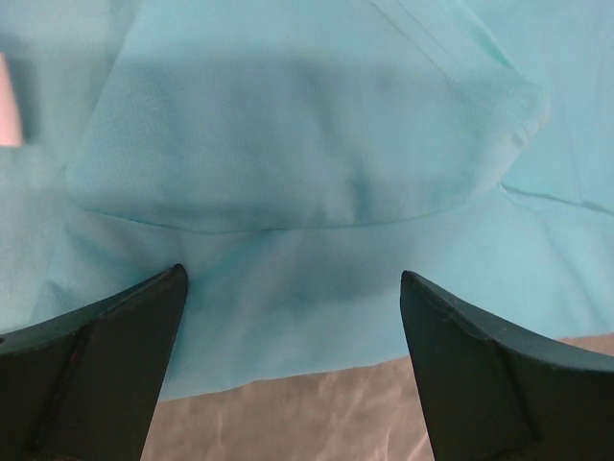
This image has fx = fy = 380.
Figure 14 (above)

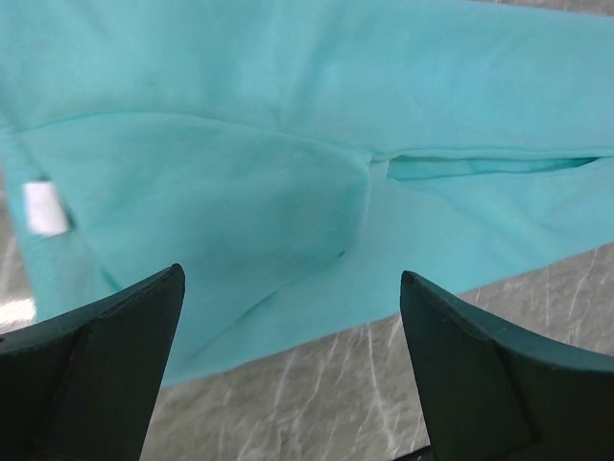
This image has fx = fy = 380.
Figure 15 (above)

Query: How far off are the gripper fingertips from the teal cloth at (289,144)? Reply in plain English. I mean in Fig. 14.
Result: approx 0.053 metres
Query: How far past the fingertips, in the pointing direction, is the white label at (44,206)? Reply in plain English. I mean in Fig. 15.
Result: Approx. 0.050 metres.
